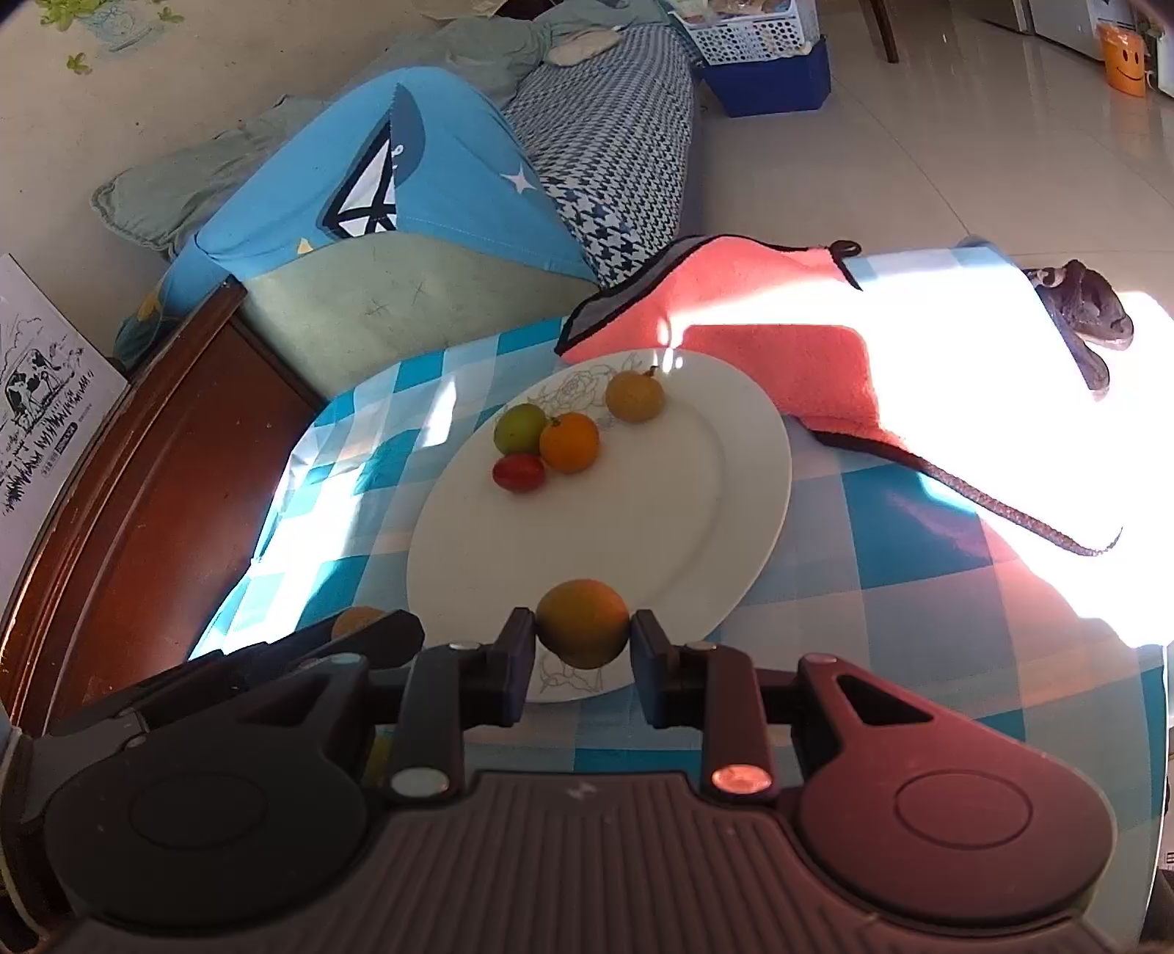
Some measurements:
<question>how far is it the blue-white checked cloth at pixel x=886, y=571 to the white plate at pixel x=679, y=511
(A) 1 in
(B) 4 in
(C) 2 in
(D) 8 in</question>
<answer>(B) 4 in</answer>
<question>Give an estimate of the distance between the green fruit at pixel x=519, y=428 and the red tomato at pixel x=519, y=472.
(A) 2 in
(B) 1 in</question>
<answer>(B) 1 in</answer>
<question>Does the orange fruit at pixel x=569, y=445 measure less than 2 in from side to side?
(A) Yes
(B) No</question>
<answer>(A) Yes</answer>
